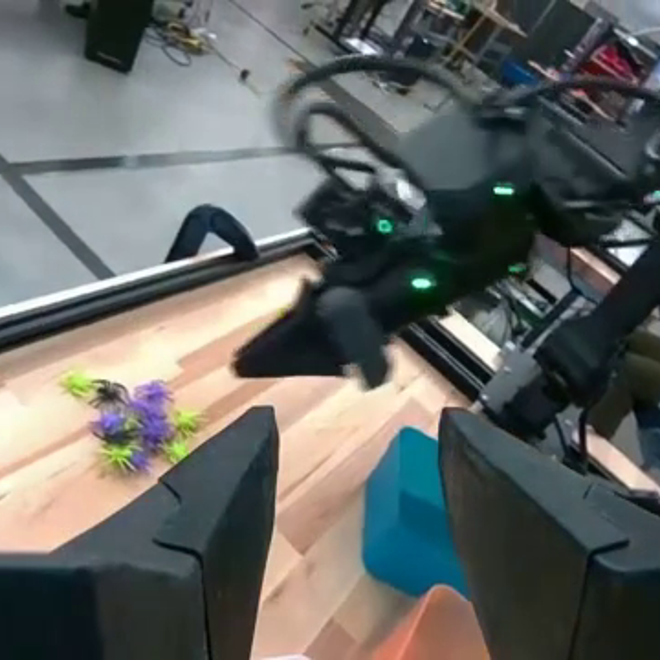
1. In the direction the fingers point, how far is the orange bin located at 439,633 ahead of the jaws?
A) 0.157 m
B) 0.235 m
B) 0.235 m
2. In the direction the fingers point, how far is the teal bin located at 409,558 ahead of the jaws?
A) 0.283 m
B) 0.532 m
A) 0.283 m
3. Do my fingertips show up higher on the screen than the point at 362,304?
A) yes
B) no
B) no
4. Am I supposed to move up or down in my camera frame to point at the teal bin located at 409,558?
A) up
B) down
B) down
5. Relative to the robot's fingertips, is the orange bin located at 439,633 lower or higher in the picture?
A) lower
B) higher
A) lower
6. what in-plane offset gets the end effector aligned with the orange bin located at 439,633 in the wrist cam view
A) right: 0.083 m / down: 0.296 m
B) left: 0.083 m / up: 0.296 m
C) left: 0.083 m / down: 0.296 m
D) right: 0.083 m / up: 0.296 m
A) right: 0.083 m / down: 0.296 m
